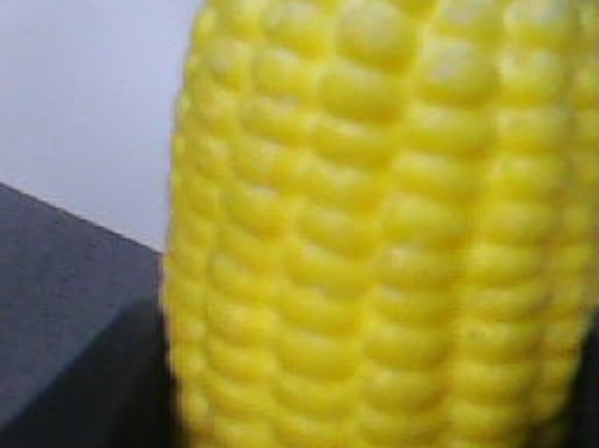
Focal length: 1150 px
**Question:** Would you say the spot at pixel (47, 243) or the spot at pixel (411, 276) is farther from the camera?
[A] the spot at pixel (47, 243)
[B] the spot at pixel (411, 276)
**Answer:** [A]

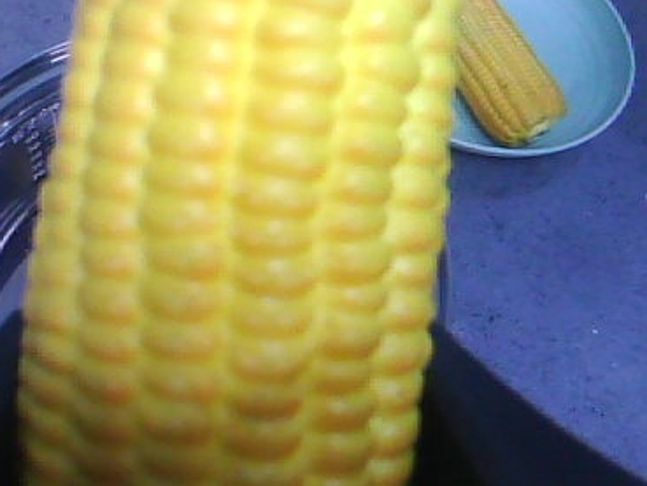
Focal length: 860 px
**Question:** Would you say the spot at pixel (481, 316) or the spot at pixel (272, 376) is farther from the camera?
[A] the spot at pixel (272, 376)
[B] the spot at pixel (481, 316)
**Answer:** [B]

